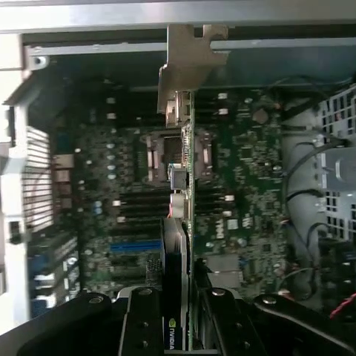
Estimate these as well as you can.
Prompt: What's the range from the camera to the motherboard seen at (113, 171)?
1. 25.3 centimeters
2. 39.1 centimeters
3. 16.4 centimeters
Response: 2.

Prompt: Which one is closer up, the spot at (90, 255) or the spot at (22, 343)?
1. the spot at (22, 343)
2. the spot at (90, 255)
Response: 1.

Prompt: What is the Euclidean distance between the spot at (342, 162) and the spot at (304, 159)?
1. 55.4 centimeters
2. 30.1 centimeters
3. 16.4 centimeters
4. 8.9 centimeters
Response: 4.

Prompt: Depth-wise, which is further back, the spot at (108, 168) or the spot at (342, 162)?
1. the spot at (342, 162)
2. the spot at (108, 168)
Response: 2.

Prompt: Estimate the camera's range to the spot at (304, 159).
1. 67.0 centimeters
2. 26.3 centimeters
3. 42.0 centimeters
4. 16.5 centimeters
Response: 3.

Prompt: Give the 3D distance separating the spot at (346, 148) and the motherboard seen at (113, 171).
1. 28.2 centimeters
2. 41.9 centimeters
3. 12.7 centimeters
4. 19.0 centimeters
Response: 1.

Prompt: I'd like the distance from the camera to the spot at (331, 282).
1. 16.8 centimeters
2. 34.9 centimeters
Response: 2.

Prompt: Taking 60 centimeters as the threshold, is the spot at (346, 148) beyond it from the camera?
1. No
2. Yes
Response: 1.

